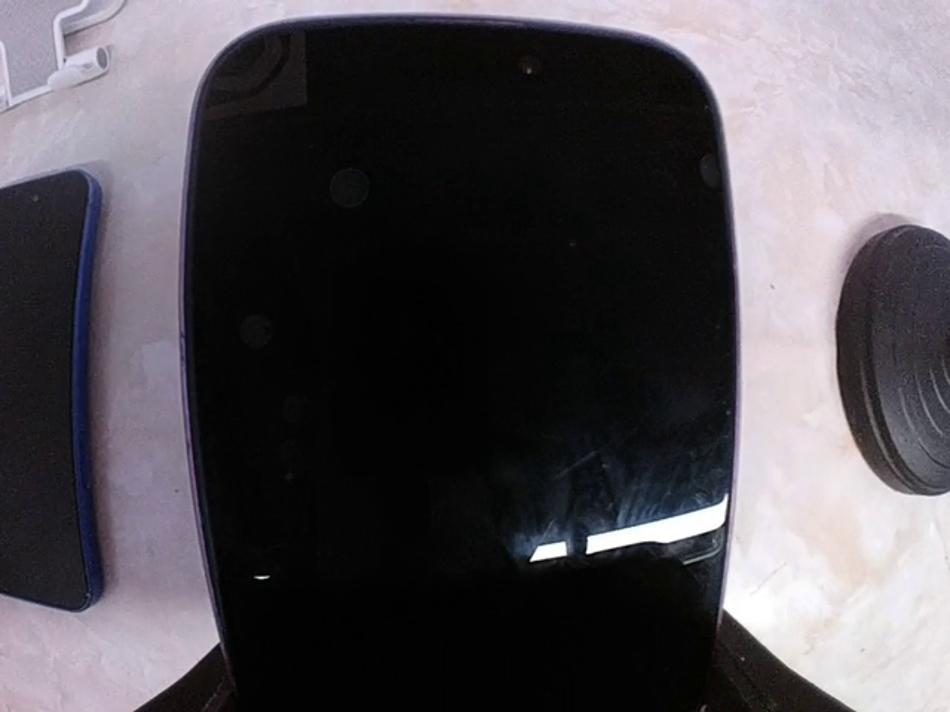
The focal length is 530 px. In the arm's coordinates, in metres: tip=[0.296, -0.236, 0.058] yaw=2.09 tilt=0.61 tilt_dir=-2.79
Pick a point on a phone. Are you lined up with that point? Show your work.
Phone: at (51, 567)
Spot straight below the gripper: (482, 616)
Error right in the image: about -0.135 m
Error up in the image: about -0.011 m, ignoring height (the point only appears above the landing spot because of the viewpoint)
Image right, in the arm's axes = (cos(yaw), sin(yaw)) = (cos(2.09), sin(2.09)) = (-0.496, 0.868)
Image up, in the arm's axes = (-sin(yaw), cos(yaw)) = (-0.868, -0.496)
Move = error right * image right + error up * image up = -0.135 * (-0.496, 0.868) + (-0.011) * (-0.868, -0.496) = (0.077, -0.112) m
New position = tip + move = (0.296, -0.236) + (0.077, -0.112) = (0.373, -0.348) m
Distance to move = sqrt(0.077^2 + (-0.112)^2) = 0.136 m
Lined up (within 0.02 m)? 0.136 >= 0.02, so no
